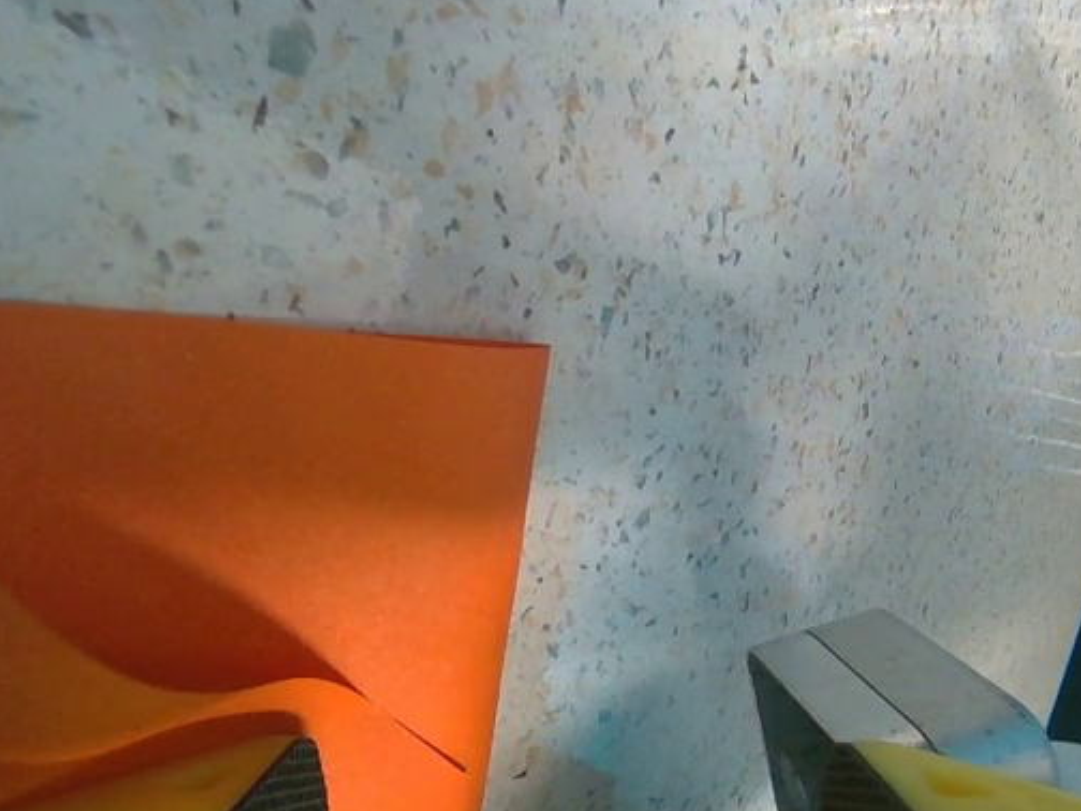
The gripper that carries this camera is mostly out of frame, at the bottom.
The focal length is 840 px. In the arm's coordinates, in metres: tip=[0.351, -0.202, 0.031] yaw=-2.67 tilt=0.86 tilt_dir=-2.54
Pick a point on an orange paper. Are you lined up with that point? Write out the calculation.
Orange paper: at (166, 537)
Going straight down, the gripper lands at: (438, 695)
Offset right in the image ≈ -0.029 m
Offset up in the image ≈ 0.034 m
Image right, in the arm's axes = (cos(yaw), sin(yaw)) = (cos(-2.67), sin(-2.67)) = (-0.891, -0.454)
Image up, in the arm's axes = (-sin(yaw), cos(yaw)) = (0.454, -0.891)
Move = offset right × image right + offset up × image up = -0.029 × (-0.891, -0.454) + 0.034 × (0.454, -0.891) = (0.041, -0.017) m
New position = tip + move = (0.351, -0.202) + (0.041, -0.017) = (0.392, -0.219) m
Length of the move = √(0.041² + (-0.017)²) = 0.044 m
Lined up (within 0.02 m)? 0.044 ≥ 0.02, so no
